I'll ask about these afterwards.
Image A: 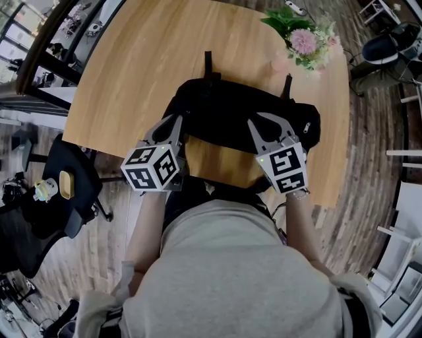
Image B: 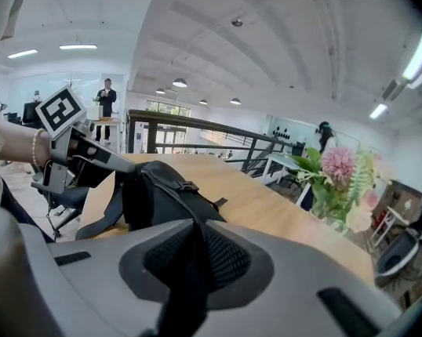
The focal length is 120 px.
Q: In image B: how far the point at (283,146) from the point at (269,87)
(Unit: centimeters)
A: 388
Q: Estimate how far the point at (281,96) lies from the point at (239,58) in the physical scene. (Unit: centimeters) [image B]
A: 250
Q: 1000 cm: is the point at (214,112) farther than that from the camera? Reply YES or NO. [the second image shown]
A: NO
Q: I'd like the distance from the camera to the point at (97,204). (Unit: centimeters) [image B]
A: 24
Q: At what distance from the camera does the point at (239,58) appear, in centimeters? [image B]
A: 318
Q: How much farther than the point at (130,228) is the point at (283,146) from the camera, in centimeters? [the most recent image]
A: 228
